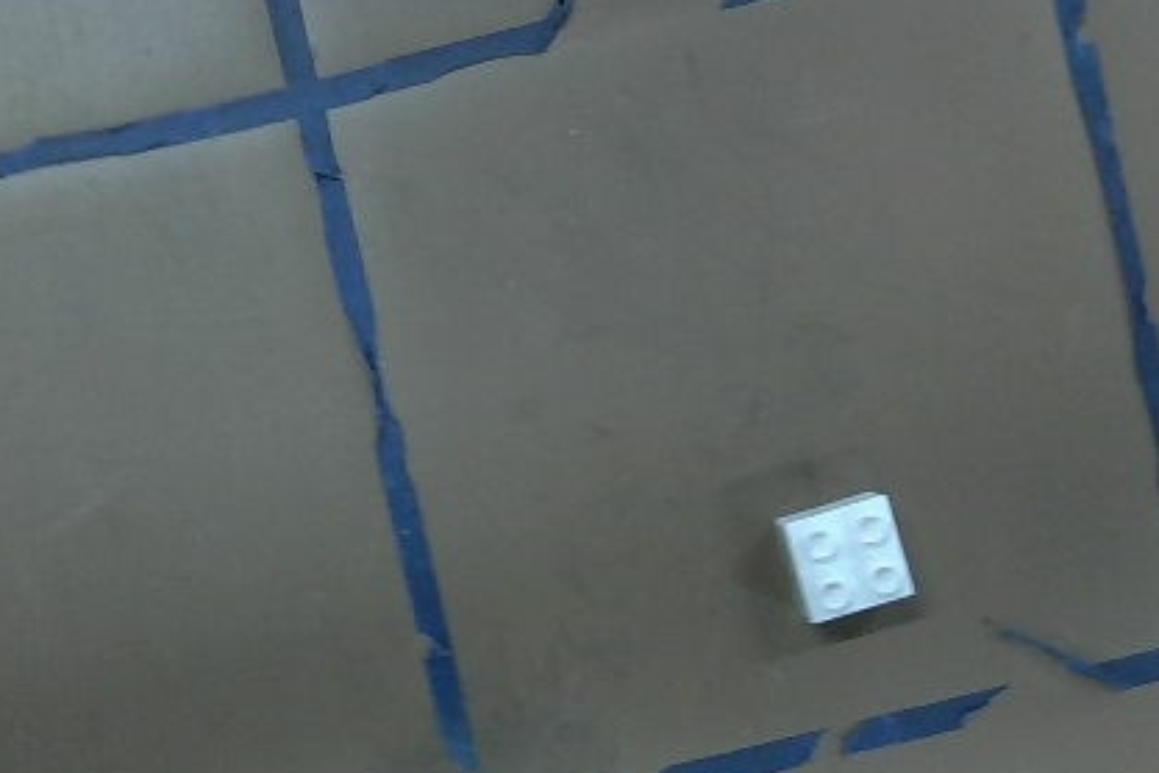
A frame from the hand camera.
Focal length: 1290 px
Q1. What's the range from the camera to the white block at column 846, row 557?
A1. Approximately 38.8 cm

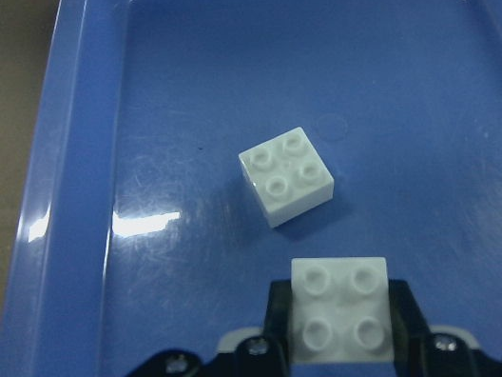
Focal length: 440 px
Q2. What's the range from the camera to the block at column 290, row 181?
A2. Approximately 19.0 cm

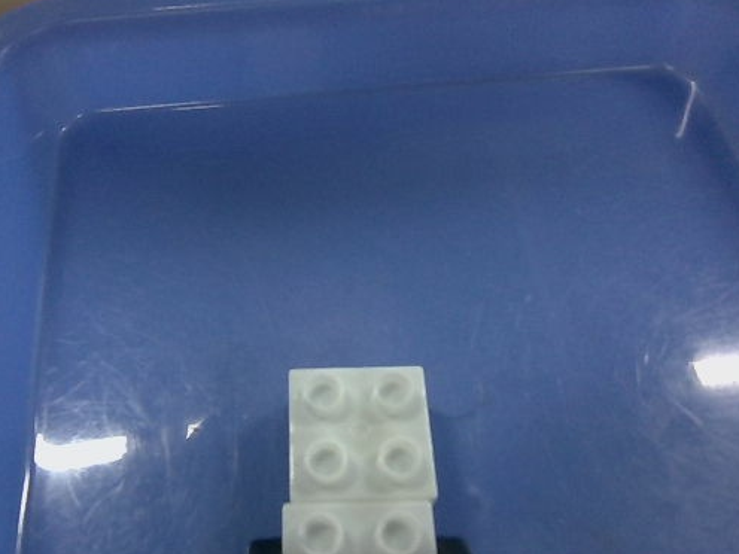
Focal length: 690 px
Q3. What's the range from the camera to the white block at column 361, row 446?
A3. Approximately 15.5 cm

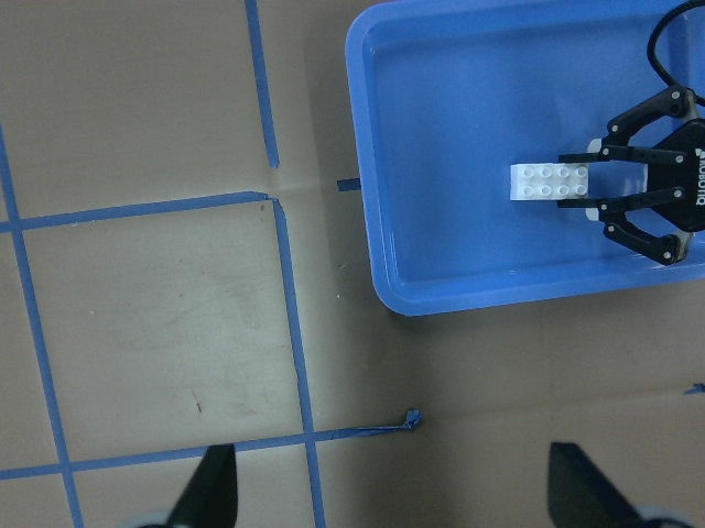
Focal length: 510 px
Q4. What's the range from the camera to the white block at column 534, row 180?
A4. Approximately 45.3 cm

